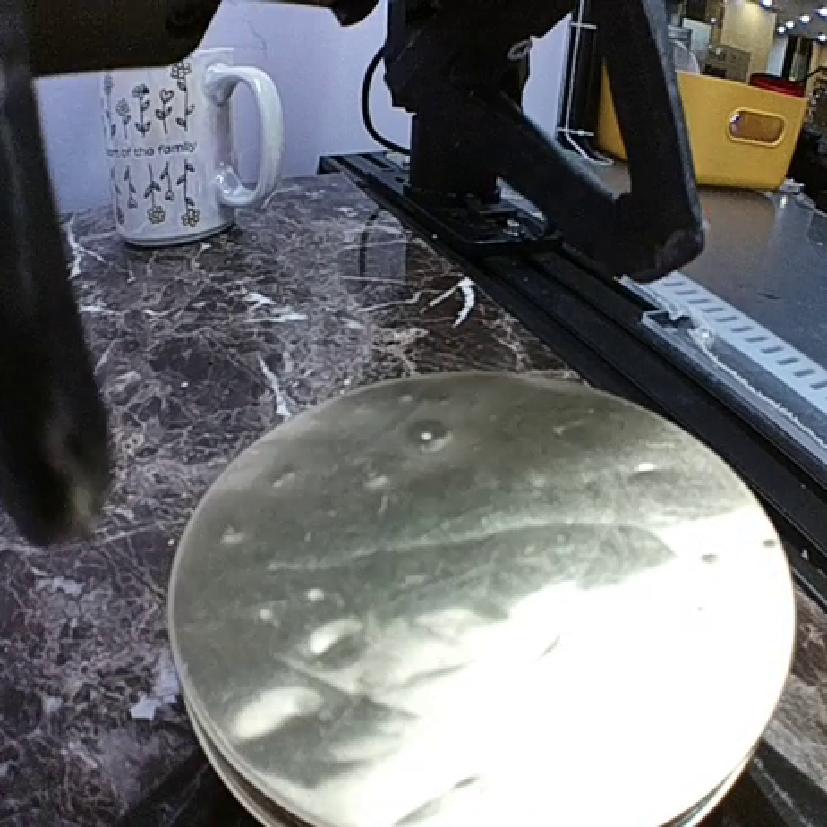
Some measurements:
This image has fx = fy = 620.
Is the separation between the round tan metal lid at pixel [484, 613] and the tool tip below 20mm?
Nope.
